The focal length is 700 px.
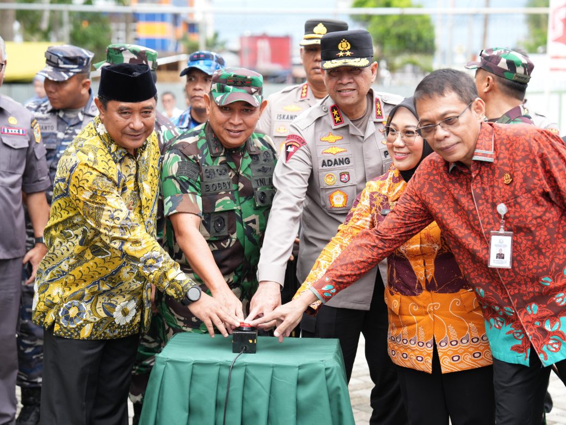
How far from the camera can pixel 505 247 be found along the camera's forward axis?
2496 millimetres

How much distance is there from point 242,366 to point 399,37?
38.7 ft

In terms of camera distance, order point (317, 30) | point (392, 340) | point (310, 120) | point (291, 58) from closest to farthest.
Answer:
point (392, 340) < point (310, 120) < point (317, 30) < point (291, 58)

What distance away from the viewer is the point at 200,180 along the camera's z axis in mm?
3351

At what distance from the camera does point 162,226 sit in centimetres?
404

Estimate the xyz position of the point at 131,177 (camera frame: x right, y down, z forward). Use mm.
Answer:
(-690, -160, 3205)

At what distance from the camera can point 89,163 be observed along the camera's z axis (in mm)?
2968

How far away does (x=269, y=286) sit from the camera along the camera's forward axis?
311 cm

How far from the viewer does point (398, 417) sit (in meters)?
3.63

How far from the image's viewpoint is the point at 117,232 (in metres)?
2.94

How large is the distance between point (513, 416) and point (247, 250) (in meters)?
1.45

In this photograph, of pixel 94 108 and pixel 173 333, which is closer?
pixel 173 333

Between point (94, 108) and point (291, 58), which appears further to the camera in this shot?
point (291, 58)

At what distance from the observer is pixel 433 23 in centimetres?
1239

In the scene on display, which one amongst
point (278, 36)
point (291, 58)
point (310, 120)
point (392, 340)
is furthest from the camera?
point (278, 36)

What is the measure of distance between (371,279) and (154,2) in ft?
170

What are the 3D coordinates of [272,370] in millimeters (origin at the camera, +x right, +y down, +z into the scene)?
(-36, 563, 2517)

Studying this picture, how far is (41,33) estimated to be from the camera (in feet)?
56.8

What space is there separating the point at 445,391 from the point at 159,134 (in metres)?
2.29

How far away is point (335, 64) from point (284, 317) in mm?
1289

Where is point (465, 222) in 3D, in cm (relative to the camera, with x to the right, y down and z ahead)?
(68, 4, 262)

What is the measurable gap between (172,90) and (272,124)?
285 inches

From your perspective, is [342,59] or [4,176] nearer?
[342,59]
